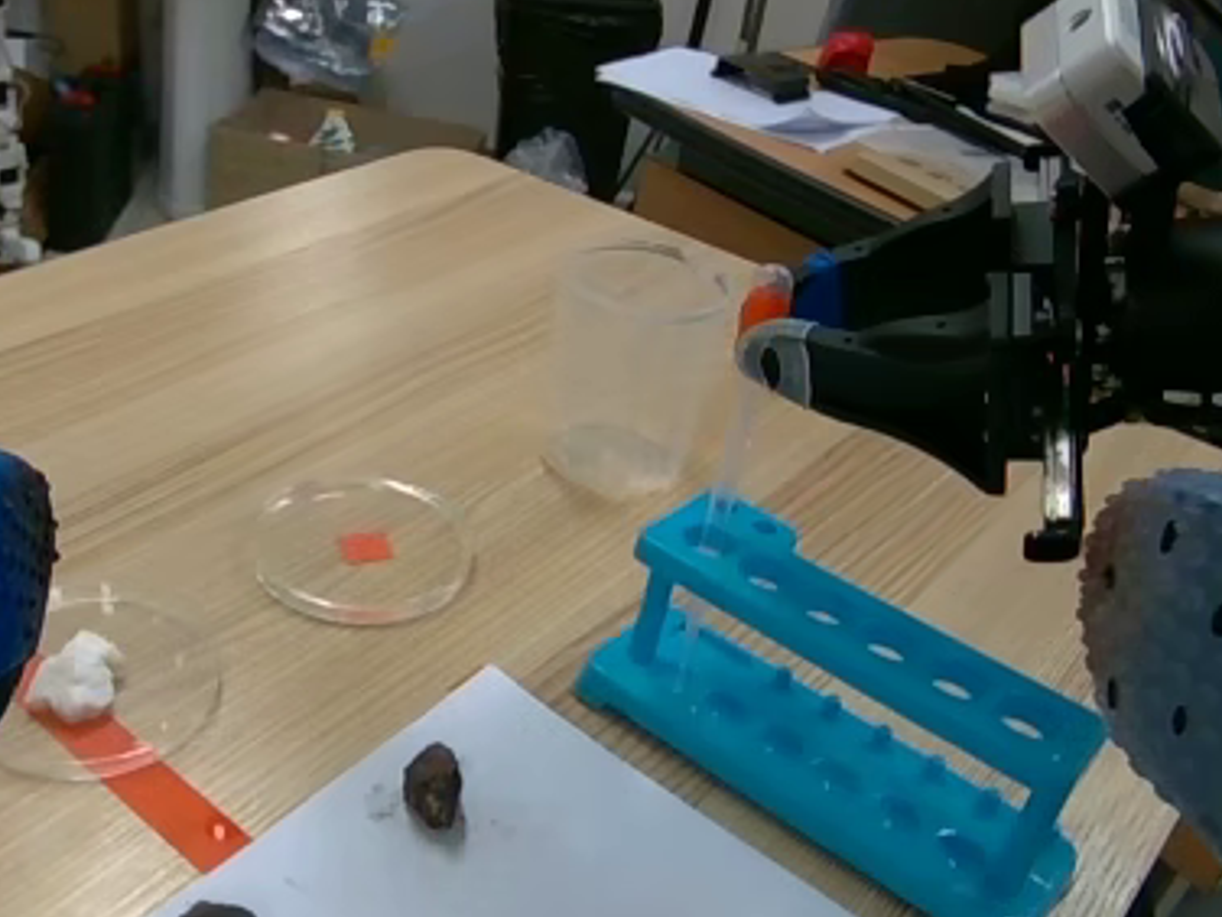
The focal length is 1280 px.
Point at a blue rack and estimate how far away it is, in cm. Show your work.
Position in the image: (986, 863)
Edge pixels: (645, 598), (1073, 859)
Size in the image = √((1073 − 645)² + (859 − 598)²) = 501 px
Physical size ≈ 15.6 cm
Depth = focal length × physical size / size in the image = 1280 × 15.6 / 501 = 39.9 cm
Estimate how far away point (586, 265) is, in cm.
55.6
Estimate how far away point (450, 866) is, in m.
0.39
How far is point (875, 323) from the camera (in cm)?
39.0
